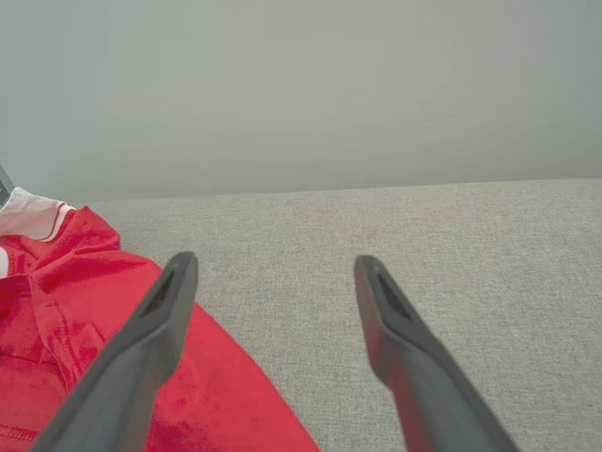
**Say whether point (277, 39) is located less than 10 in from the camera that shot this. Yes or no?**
No.

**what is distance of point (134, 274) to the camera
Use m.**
0.308 m.

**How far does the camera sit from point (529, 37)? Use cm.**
49.7 cm.

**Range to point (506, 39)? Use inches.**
19.8 in.

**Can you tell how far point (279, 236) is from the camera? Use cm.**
37.4 cm.

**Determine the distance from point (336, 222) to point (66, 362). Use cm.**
25.3 cm.

